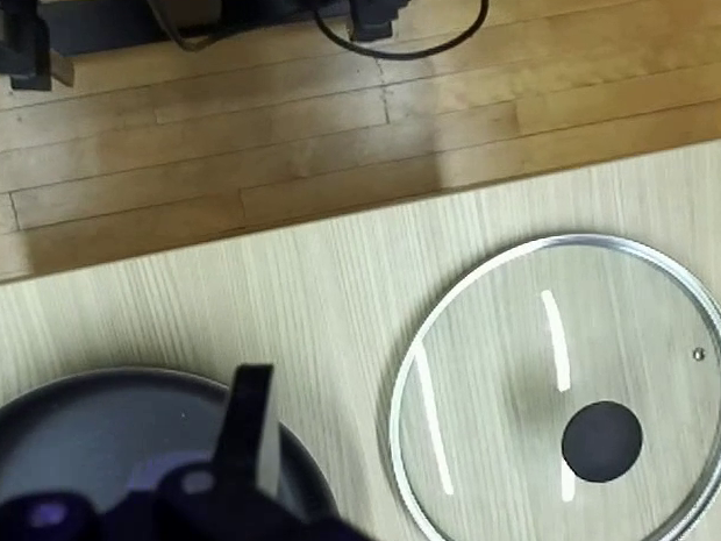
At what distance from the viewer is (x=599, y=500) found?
655mm

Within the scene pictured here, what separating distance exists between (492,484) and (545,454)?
1.84 inches

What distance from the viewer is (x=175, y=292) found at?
57.6 cm

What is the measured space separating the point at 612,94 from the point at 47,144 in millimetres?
846

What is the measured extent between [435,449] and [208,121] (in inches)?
30.01

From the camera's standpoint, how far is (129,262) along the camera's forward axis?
56.8cm

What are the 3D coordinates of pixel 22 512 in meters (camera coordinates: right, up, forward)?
(-0.042, -0.030, 0.104)

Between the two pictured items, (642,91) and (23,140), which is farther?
(642,91)

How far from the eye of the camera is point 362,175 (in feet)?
4.23

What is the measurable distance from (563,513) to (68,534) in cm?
60.4

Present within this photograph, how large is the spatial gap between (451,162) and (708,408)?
2.340 ft

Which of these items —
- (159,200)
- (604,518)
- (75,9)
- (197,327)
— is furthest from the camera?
(159,200)

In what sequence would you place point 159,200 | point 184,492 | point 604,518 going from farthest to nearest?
1. point 159,200
2. point 604,518
3. point 184,492

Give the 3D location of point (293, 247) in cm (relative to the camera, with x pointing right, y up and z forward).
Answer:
(-4.6, 1.6, 58.5)

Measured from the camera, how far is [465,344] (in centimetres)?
62.0

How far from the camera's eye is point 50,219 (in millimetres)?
1230

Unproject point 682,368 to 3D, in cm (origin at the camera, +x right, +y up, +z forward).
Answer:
(24.5, -7.5, 65.2)

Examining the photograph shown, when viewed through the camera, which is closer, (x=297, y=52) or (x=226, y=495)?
(x=226, y=495)

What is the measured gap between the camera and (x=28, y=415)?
54.9 centimetres

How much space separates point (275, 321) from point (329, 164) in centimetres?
71.5

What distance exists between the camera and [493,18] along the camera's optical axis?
129.0cm

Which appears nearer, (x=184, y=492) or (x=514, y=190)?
(x=184, y=492)

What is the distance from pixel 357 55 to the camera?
4.157 ft
